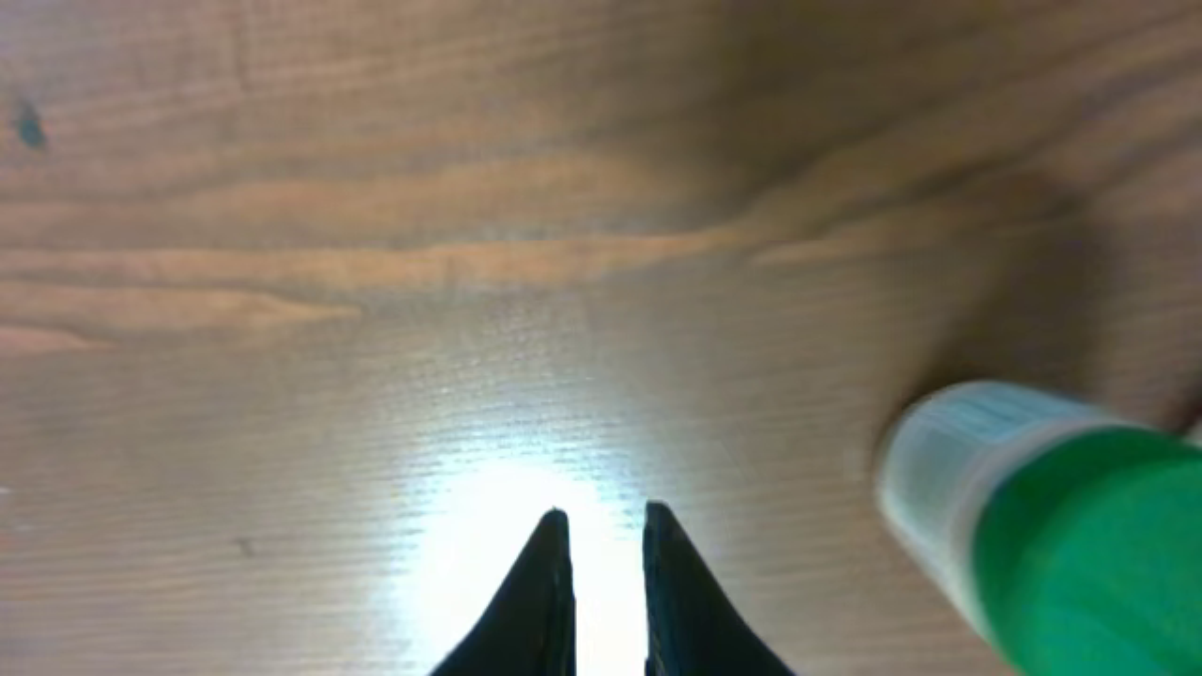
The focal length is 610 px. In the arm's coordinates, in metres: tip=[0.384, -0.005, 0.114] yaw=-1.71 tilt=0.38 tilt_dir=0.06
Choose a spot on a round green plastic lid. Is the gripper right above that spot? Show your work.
Round green plastic lid: at (1086, 543)
Where the gripper would land: (623, 415)
Error right in the picture ≈ 0.102 m
Error up in the picture ≈ -0.011 m
Picture right, in the arm's axes = (cos(yaw), sin(yaw)) = (cos(-1.71), sin(-1.71)) = (-0.139, -0.990)
Picture up, in the arm's axes = (-sin(yaw), cos(yaw)) = (0.990, -0.139)
Move = error right × picture right + error up × picture up = 0.102 × (-0.139, -0.990) + (-0.011) × (0.990, -0.139) = (-0.025, -0.099) m
Target = tip + move = (0.384, -0.005) + (-0.025, -0.099) = (0.359, -0.104) m
Distance to move = √((-0.025)² + (-0.099)²) = 0.102 m
Lined up (within 0.02 m)? 0.102 ≥ 0.02, so no
